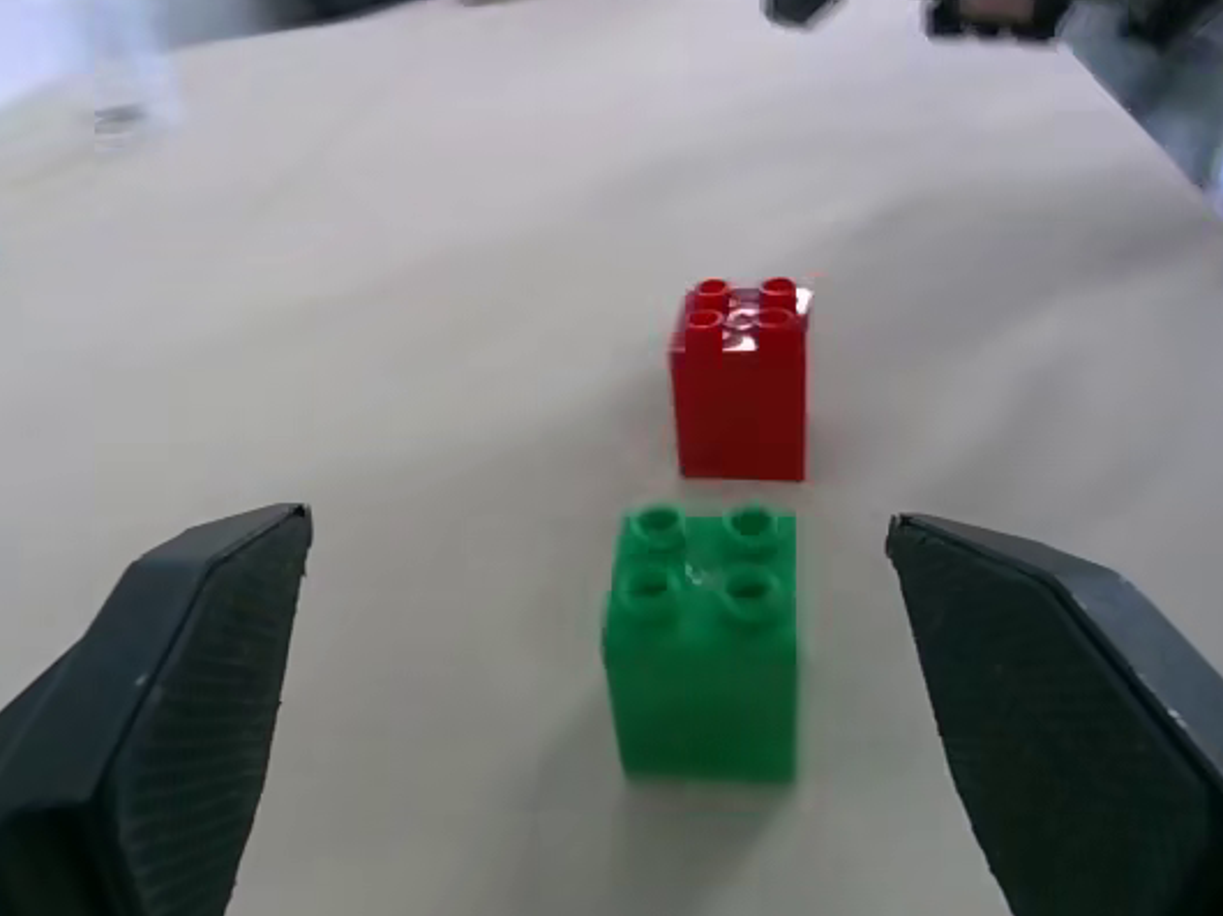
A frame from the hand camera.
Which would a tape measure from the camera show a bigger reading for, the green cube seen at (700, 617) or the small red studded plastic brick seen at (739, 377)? The small red studded plastic brick
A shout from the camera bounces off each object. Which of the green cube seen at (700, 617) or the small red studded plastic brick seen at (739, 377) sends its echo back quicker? The green cube
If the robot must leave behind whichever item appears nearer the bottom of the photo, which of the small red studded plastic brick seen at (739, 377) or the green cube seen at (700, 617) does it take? The small red studded plastic brick
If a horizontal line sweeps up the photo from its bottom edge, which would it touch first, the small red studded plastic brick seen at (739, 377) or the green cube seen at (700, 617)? The green cube
